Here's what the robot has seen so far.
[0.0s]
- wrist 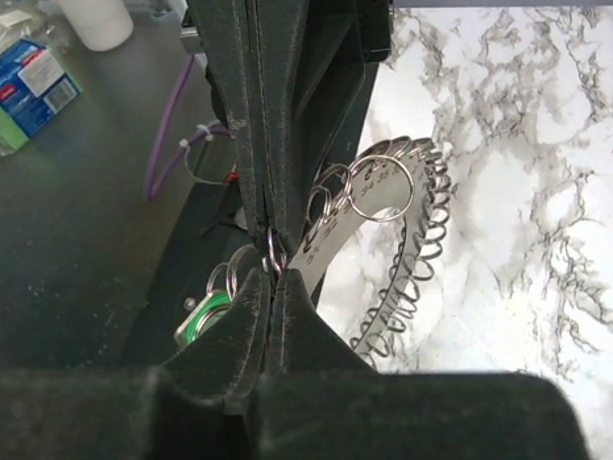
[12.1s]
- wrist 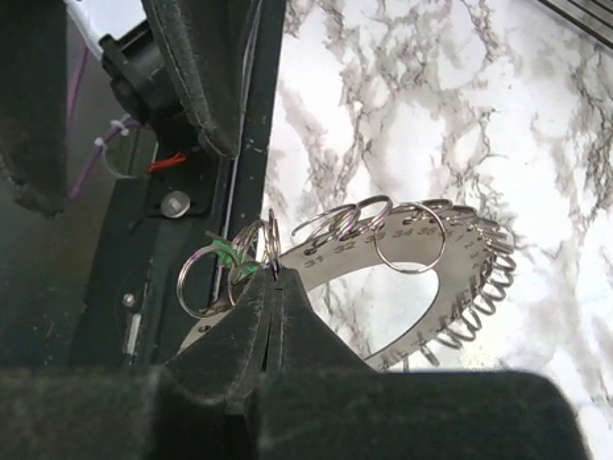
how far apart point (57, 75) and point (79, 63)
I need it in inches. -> 22.5 inches
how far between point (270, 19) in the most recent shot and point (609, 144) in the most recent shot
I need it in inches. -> 15.6 inches
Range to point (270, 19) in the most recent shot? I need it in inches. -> 24.4 inches
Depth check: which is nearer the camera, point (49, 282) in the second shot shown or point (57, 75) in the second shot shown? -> point (57, 75) in the second shot shown
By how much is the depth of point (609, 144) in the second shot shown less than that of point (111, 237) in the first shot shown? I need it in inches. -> 3.2 inches
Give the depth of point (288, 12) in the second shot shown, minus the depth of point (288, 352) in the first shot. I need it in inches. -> 21.0 inches
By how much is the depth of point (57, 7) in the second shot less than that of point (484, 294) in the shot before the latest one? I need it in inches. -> 10.9 inches
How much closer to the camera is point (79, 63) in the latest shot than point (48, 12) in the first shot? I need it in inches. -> 5.9 inches
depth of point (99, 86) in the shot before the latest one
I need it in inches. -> 26.7 inches
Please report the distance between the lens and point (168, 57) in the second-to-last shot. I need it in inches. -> 26.9 inches
